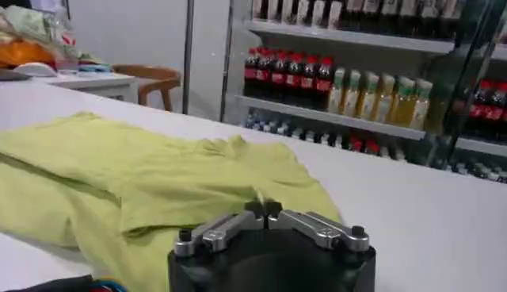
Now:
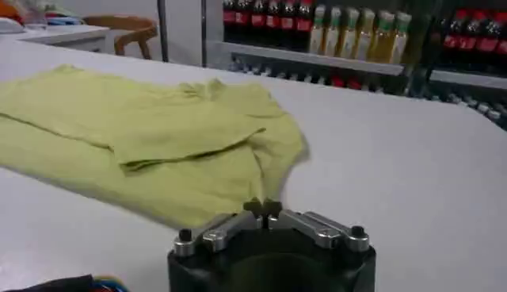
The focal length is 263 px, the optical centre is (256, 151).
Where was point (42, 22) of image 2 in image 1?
[74, 68]
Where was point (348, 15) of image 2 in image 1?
[367, 78]
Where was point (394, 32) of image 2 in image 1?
[415, 98]
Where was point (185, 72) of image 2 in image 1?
[203, 126]
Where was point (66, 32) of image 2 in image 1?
[95, 78]
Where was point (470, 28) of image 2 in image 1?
[495, 99]
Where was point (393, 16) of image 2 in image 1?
[413, 82]
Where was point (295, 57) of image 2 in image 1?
[313, 115]
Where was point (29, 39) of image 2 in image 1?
[59, 83]
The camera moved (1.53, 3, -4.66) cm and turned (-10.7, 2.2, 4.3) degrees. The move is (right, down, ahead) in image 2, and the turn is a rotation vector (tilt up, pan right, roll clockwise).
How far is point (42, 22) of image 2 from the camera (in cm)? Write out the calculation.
Match in image 1: (74, 68)
Lens distortion: small
Corrected for the turn = (74, 68) rotated by (10.7, -2.2, -4.3) degrees = (35, 23)
Parallax in x = 35 − 42 = -7 px, too small to triangulate
Depth by eye ≈ 92.3 cm
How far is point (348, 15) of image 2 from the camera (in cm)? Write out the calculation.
Match in image 1: (367, 78)
Lens distortion: small
Corrected for the turn = (367, 78) rotated by (10.7, -2.2, -4.3) degrees = (355, 15)
Parallax in x = 355 − 348 = 7 px, too small to triangulate
Depth by eye ≈ 114.2 cm
